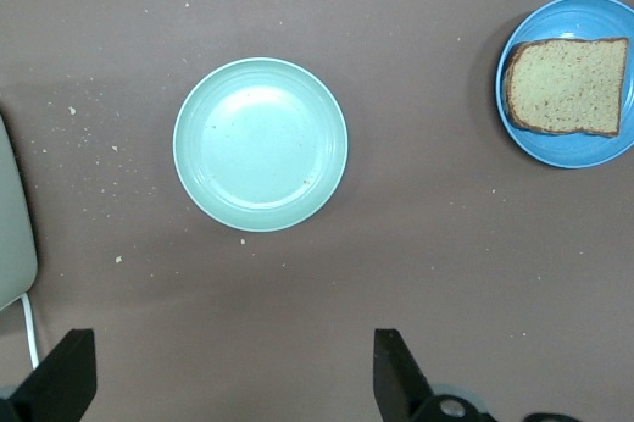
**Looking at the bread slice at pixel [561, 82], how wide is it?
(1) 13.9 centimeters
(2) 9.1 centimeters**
(1) 13.9 centimeters

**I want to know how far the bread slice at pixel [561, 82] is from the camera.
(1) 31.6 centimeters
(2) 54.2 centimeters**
(2) 54.2 centimeters

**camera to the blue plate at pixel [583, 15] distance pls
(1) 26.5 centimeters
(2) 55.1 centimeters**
(2) 55.1 centimeters

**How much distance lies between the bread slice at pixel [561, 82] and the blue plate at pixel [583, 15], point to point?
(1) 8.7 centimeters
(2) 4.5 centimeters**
(1) 8.7 centimeters

